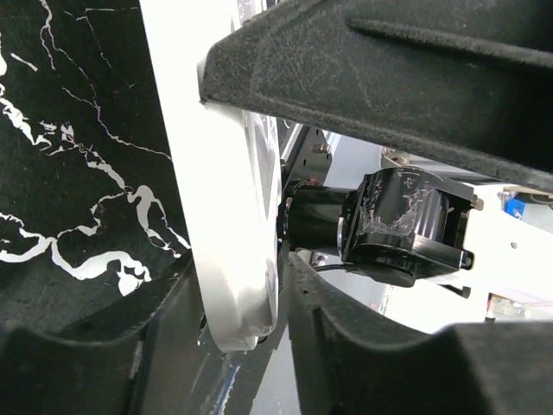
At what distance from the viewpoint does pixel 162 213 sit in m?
0.230

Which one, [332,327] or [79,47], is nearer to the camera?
[332,327]

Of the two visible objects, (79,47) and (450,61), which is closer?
(450,61)

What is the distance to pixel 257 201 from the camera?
107 mm

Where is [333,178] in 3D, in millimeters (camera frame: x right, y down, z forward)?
(68, -35, 465)

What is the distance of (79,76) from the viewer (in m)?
0.174

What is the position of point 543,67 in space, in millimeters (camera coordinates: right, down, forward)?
(54, -28, 80)

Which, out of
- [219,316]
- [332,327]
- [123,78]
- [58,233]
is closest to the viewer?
[332,327]

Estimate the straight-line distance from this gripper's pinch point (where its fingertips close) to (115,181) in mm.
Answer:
95

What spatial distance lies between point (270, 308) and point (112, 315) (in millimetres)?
53

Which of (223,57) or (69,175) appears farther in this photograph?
(69,175)

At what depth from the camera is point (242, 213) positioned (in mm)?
103

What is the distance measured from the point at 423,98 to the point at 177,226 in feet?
0.616

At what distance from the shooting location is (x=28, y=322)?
0.537ft

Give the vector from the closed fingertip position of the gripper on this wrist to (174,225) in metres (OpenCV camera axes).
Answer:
(-0.053, -0.008, 0.092)

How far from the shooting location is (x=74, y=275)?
18.2cm

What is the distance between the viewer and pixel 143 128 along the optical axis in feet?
0.691

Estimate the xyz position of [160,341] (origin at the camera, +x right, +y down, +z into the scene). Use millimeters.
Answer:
(-24, 28, 75)

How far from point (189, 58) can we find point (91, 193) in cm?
12.7

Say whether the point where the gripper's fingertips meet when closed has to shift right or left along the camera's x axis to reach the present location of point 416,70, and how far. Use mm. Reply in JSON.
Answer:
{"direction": "right", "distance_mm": 46}

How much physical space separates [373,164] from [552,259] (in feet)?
1.043

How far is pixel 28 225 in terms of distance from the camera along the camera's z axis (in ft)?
0.525

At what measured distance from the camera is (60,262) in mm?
175

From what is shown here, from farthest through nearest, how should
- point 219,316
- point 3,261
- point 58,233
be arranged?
point 58,233
point 3,261
point 219,316

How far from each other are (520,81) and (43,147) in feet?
0.583

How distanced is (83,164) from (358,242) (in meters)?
0.196

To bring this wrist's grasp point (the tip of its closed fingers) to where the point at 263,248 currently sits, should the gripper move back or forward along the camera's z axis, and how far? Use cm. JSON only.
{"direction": "back", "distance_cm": 3.6}
